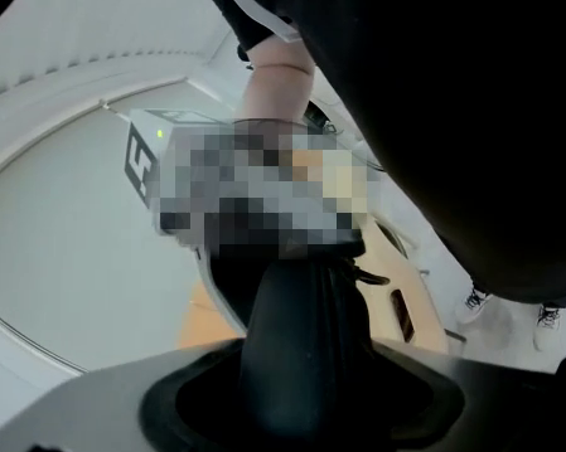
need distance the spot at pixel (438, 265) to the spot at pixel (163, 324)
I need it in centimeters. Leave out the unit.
197.7
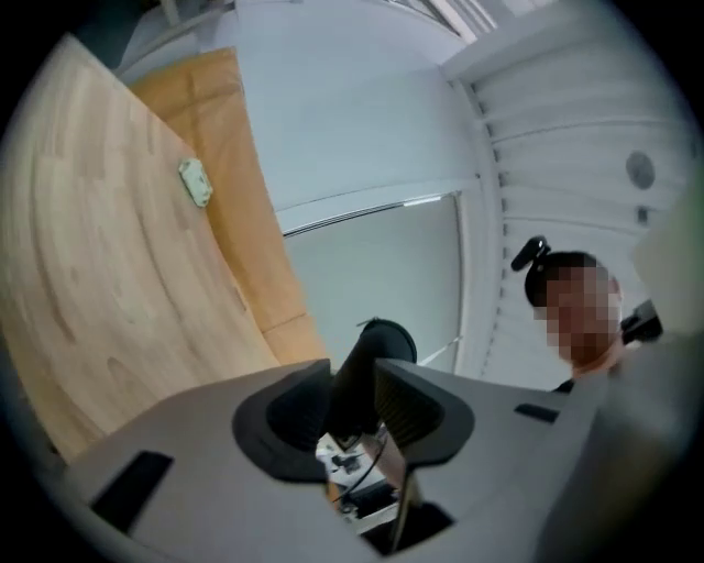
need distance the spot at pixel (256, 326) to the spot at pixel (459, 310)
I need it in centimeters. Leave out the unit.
209.9
